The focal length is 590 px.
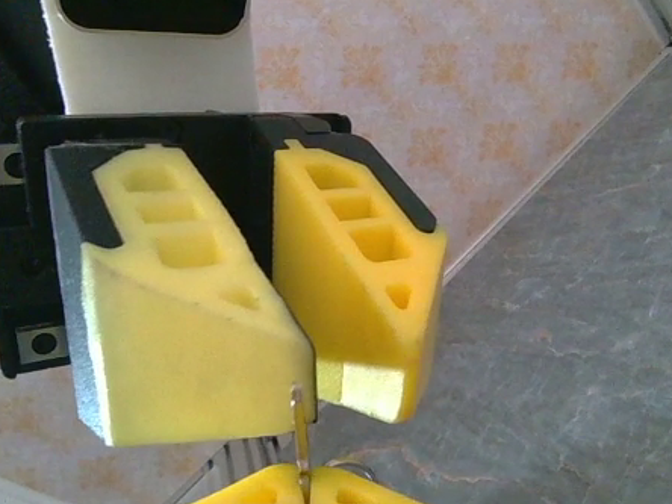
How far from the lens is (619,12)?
74.4cm

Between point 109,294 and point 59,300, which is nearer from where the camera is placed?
point 109,294

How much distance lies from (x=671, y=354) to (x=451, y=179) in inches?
15.07

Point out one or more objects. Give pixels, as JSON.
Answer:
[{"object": "tiny pale metal key", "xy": [300, 427]}]

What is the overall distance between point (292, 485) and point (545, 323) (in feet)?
1.525

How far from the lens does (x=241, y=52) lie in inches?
5.89

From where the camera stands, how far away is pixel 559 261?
55.4 centimetres

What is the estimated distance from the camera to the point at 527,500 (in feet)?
1.303

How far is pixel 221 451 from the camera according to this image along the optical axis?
74.0 cm

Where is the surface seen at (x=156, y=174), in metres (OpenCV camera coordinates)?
(-0.035, -0.015, 0.113)

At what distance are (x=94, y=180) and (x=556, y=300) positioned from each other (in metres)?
0.479

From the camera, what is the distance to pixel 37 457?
0.689 metres

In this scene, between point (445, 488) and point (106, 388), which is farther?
point (445, 488)

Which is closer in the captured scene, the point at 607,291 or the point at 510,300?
the point at 607,291

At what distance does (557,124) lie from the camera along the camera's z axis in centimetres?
75.9

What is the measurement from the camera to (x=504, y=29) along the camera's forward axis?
71.1 centimetres

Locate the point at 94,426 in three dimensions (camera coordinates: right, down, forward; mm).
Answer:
(-41, 30, 98)
